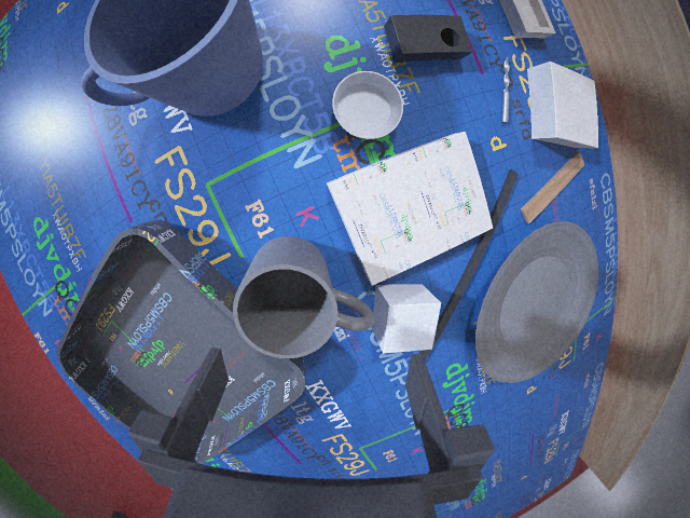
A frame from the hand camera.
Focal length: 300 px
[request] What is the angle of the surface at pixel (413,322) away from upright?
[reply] around 90°
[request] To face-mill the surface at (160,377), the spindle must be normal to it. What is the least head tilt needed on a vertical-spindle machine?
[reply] around 0°
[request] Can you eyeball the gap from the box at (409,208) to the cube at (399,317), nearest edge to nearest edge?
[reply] around 1.0 cm
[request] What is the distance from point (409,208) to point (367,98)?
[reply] around 9.9 cm
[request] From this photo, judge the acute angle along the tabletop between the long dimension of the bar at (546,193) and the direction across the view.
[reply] around 39°
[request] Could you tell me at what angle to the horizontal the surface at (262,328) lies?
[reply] around 90°
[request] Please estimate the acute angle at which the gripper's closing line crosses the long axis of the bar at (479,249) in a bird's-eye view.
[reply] around 68°
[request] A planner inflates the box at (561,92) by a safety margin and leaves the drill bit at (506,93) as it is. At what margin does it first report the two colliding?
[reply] around 2.8 cm
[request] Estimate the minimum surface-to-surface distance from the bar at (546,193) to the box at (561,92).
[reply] around 0.6 cm
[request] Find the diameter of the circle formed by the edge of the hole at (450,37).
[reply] around 1.9 cm
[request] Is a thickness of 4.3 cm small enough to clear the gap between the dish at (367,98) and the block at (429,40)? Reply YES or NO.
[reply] NO
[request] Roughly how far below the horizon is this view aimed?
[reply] around 71°
